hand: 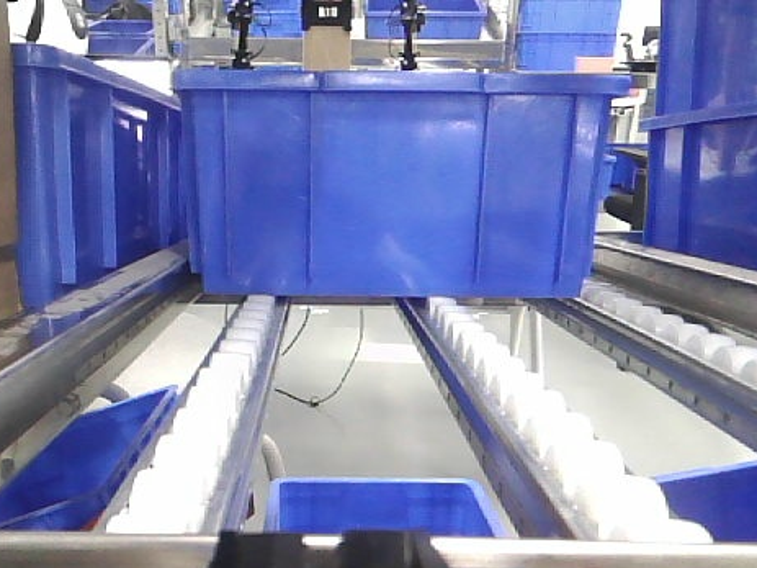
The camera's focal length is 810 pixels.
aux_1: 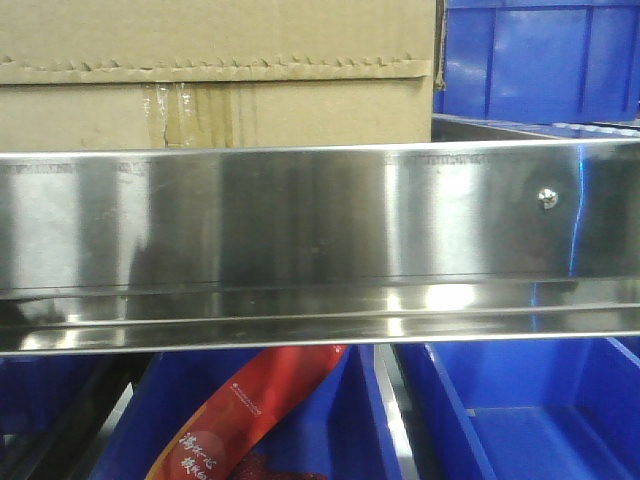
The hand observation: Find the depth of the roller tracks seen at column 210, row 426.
approximately 35.7 centimeters
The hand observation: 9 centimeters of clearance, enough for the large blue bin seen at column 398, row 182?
no
